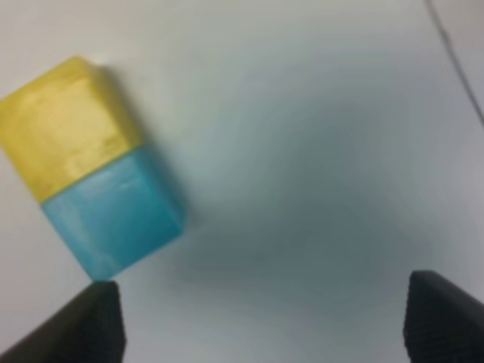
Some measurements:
Operator: To bring the yellow cube at (66, 125) into line with the stationary gripper, toward which side of the picture should it be moved?
Robot: right
Operator: hey, quick one: which side does the small plain blue cube at (116, 215) need to scoot toward to be centred horizontally in the picture?
Robot: right
Operator: fingertips past the small plain blue cube at (116, 215) after moving the gripper 3.8 cm forward?
Robot: No.
Operator: For reaching the small plain blue cube at (116, 215), does the yellow cube at (66, 125) go up or down in the picture?
Robot: down
